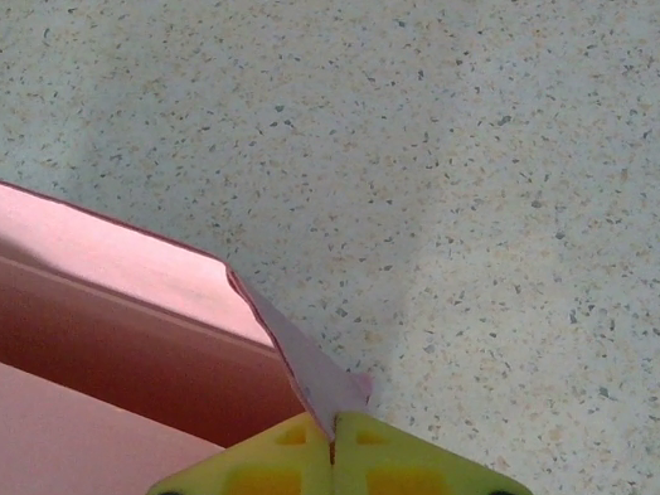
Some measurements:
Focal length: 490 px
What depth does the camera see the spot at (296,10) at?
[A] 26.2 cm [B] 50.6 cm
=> [A]
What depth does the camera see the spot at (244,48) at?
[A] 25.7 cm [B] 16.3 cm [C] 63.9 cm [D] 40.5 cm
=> [A]
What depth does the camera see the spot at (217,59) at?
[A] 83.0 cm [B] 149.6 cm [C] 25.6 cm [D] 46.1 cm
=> [C]
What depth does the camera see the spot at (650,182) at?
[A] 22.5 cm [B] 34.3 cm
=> [A]
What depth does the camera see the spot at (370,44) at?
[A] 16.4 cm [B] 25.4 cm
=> [B]
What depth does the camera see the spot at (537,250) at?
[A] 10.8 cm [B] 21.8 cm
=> [B]
